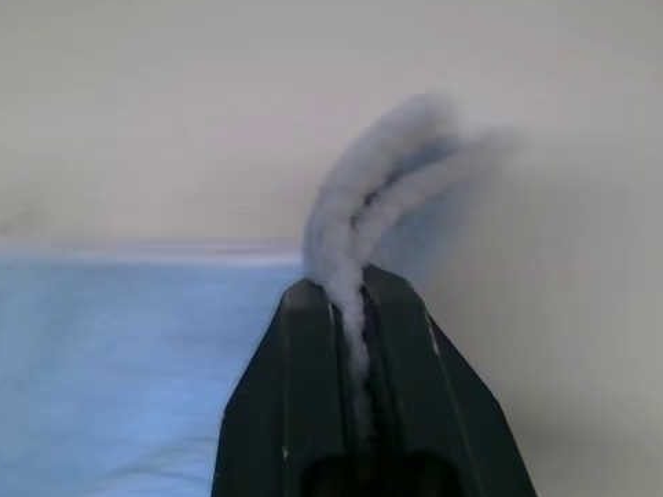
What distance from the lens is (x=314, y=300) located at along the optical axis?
75 millimetres

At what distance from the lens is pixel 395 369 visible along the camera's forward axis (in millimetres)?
65

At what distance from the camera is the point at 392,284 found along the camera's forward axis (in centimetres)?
7.9

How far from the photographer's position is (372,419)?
6.8 centimetres

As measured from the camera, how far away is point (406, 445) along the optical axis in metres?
0.059

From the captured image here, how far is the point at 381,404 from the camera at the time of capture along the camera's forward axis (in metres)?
0.066

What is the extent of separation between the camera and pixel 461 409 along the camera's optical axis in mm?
63

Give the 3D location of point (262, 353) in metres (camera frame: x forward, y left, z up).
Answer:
(0.069, 0.009, -0.013)

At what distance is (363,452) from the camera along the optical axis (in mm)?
67

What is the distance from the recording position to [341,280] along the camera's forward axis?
8.1 centimetres

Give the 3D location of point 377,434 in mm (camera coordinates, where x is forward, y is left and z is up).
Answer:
(66, -6, -22)
